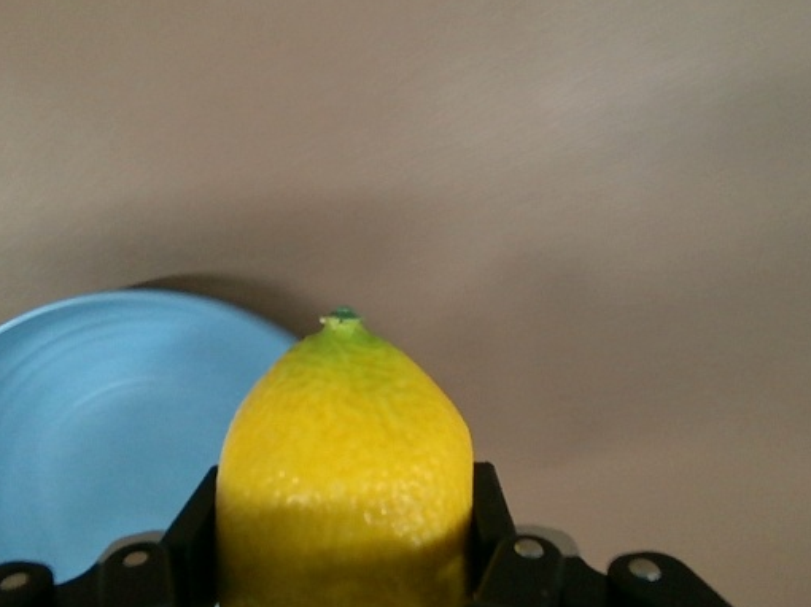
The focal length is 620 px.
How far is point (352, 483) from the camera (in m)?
0.118
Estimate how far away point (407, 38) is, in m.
0.241
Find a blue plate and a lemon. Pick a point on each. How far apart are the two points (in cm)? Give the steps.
Blue plate: pixel (67, 434), depth ≈ 25.2 cm
Lemon: pixel (344, 490), depth ≈ 11.8 cm
Offset in the image plane ≈ 12.8 cm
Depth offset = 25.2 − 11.8 = 13.4 cm
Total distance = √(offset in the image plane² + depth offset²) = √(12.8² + 13.4²) = 18.5 cm
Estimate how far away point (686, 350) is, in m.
0.258
